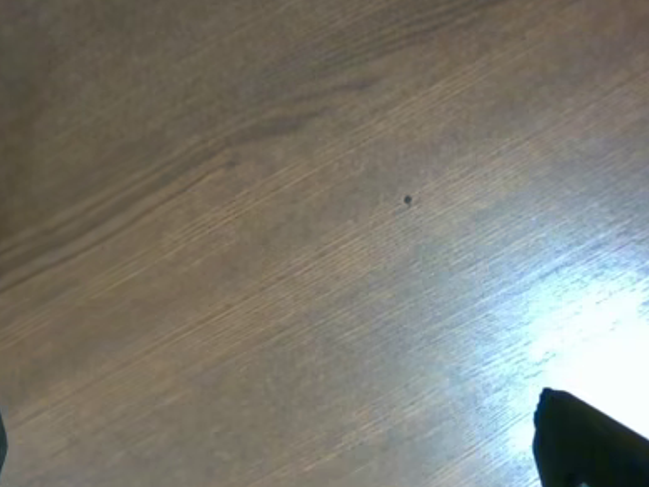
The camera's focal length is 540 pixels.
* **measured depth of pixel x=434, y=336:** 335 mm
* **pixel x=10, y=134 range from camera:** 305 mm
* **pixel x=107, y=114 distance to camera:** 312 mm
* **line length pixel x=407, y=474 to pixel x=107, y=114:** 282 mm
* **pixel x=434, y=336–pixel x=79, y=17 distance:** 289 mm
